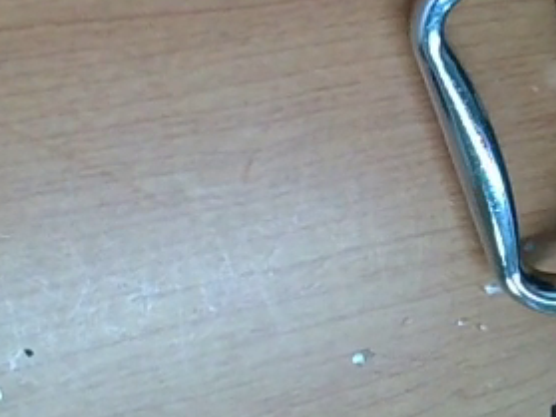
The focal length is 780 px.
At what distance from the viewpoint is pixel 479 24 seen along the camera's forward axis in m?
0.189

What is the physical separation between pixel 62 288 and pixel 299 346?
0.064m

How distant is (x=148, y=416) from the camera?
0.195 m

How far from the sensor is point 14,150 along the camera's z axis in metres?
0.157

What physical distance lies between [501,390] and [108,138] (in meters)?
0.142

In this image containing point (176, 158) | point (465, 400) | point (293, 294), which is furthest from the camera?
point (465, 400)

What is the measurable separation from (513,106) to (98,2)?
0.109 meters

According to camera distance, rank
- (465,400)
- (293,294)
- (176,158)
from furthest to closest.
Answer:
(465,400)
(293,294)
(176,158)

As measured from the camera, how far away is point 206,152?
17.4 centimetres

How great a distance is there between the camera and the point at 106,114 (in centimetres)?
16.1

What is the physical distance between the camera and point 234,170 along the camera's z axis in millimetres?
178

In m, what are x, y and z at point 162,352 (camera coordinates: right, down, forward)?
(-0.028, 0.034, 0.189)

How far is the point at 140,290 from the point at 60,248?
22 mm

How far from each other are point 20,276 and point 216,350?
2.08 inches

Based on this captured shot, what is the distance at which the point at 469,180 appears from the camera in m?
0.198

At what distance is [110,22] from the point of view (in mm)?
154

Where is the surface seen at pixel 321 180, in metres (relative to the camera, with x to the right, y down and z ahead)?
(0.010, -0.007, 0.188)

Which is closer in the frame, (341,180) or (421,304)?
(341,180)

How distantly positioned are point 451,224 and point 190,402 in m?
0.080

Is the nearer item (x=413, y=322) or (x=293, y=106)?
(x=293, y=106)

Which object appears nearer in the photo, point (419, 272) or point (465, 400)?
point (419, 272)

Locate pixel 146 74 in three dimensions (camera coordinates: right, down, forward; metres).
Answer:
(-0.028, -0.028, 0.161)

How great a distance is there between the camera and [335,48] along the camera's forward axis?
17.6cm
